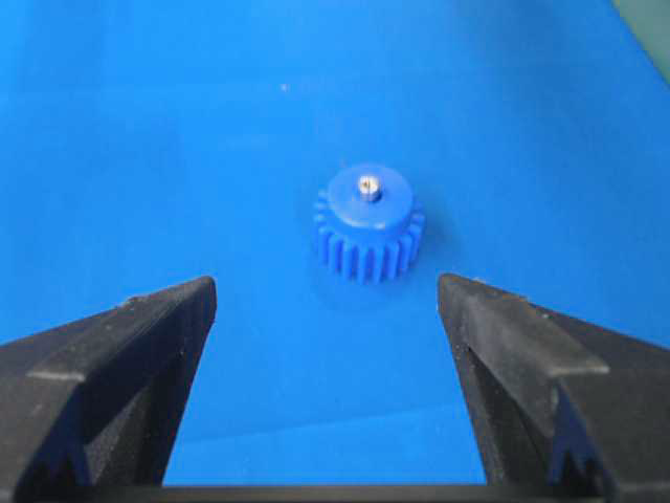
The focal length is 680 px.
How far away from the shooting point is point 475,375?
0.14m

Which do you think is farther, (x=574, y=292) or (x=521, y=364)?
(x=574, y=292)

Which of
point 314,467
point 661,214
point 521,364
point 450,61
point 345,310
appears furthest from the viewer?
point 450,61

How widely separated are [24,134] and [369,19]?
281 millimetres

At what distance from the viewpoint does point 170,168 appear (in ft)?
1.48

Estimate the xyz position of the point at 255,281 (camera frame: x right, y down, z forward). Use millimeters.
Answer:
(-44, 12, 396)

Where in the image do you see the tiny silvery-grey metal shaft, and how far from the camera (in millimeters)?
[367, 188], 380 millimeters

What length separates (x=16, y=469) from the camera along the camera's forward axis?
3.05 inches

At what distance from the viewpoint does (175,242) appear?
1.353 feet

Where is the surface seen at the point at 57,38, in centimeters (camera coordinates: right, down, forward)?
(-21.5, -17.5, 53.4)

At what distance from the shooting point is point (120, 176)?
444 mm

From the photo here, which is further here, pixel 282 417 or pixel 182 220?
pixel 182 220

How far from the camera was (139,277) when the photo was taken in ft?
1.30

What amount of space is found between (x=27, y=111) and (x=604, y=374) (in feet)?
1.57

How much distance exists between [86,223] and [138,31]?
20.0 cm

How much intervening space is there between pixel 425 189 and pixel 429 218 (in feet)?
0.08

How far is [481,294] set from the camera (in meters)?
0.13

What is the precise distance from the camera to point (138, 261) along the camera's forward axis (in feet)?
1.32
